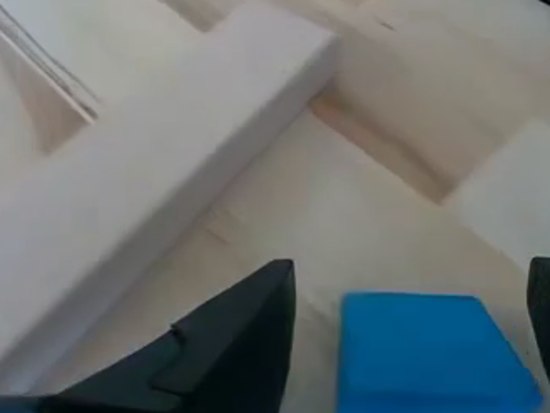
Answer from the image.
From the lens, the blue block at (428, 365) is about 90 mm away.
Of point (532, 276) and point (101, 59), nearest the camera position is point (532, 276).
Point (266, 239) is at a depth of 129 mm.
As the crow flies, the blue block at (428, 365) to point (266, 239) is 52 mm.
Measured from the camera, point (139, 107) is 138 mm away.
Taking depth into account, point (56, 321) and point (139, 107) are 53 mm apart.
